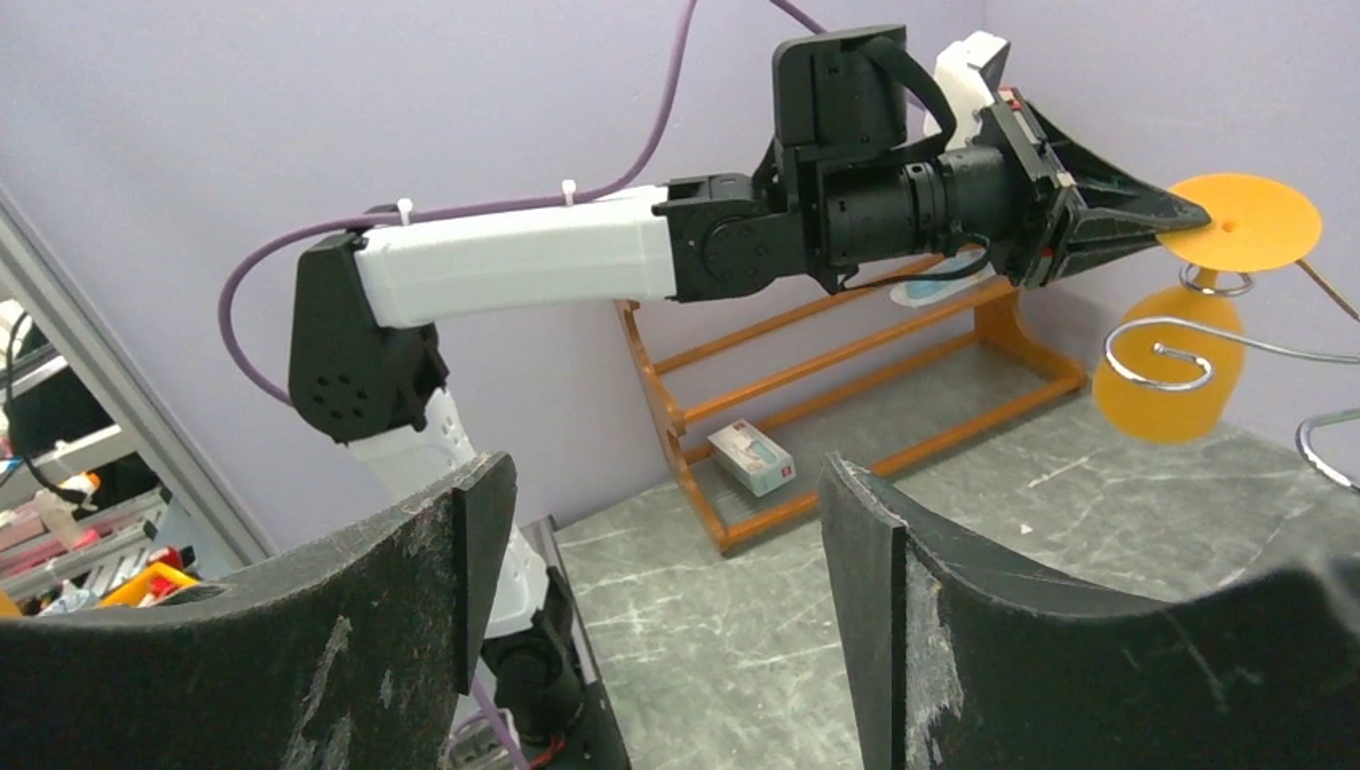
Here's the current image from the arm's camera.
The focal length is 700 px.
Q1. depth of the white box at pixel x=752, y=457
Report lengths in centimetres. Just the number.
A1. 81.3

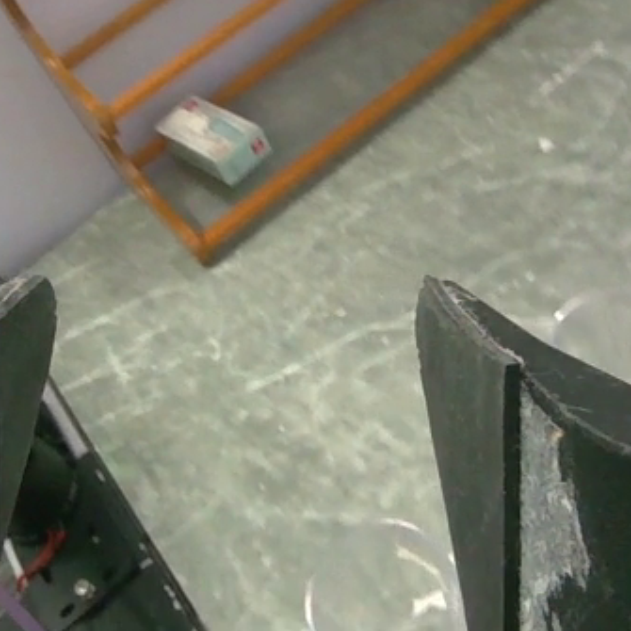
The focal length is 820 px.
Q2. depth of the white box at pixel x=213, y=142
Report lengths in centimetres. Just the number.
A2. 76.7

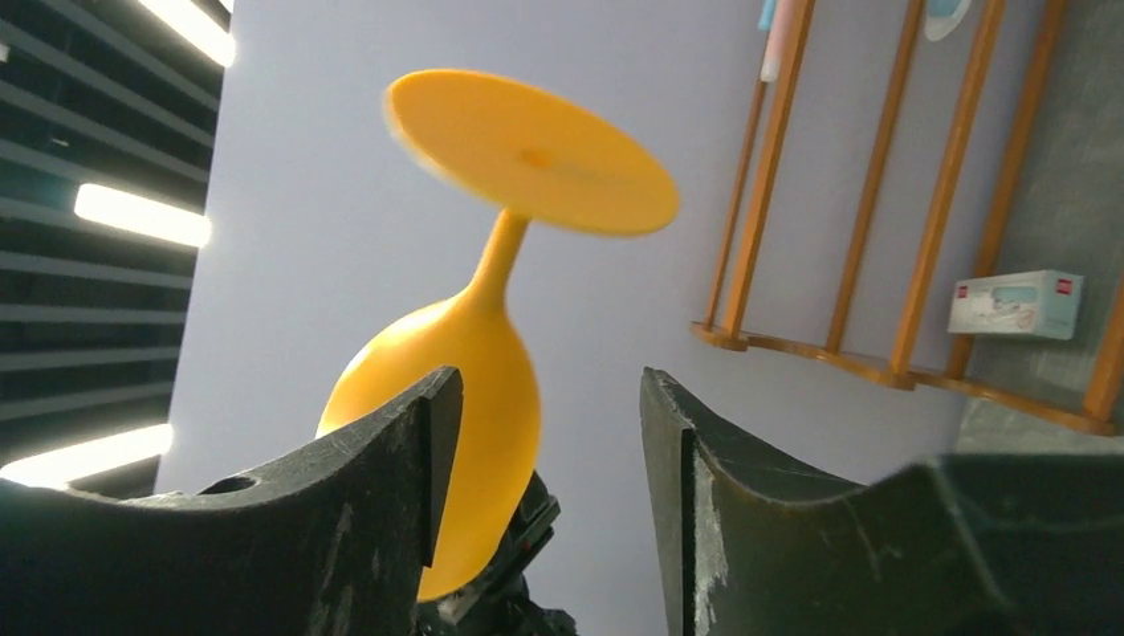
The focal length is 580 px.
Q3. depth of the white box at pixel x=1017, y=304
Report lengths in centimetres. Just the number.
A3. 49.7

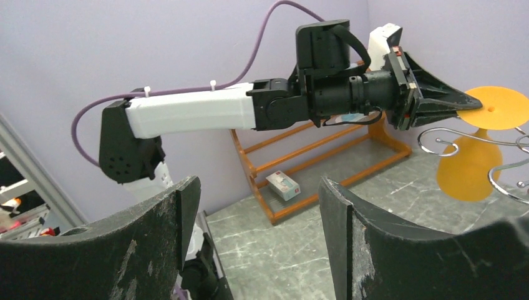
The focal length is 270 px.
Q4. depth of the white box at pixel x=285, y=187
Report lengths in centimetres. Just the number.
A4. 79.8

